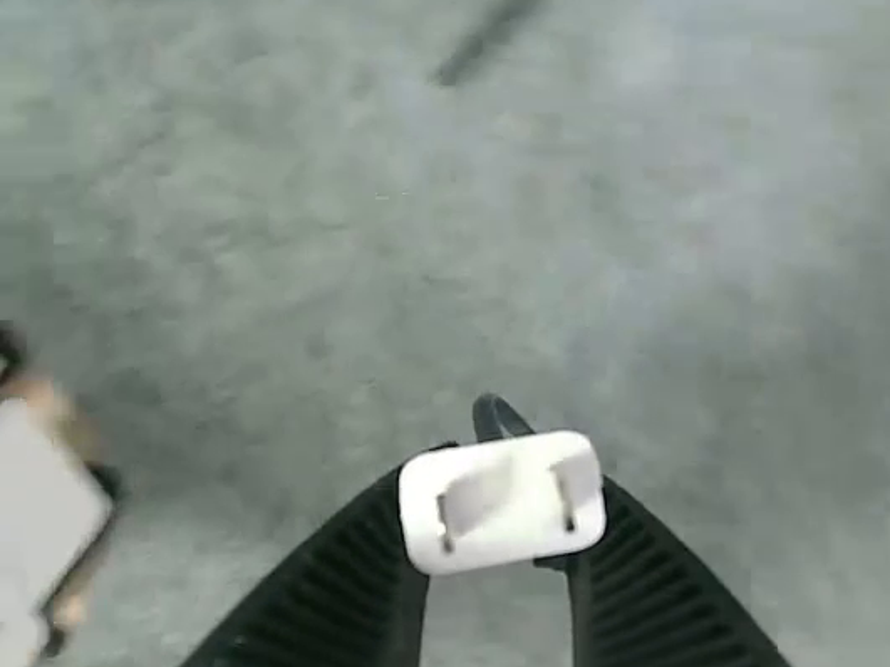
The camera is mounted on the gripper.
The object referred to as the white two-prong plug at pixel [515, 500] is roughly 28 mm long.
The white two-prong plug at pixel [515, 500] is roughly 17 mm across.
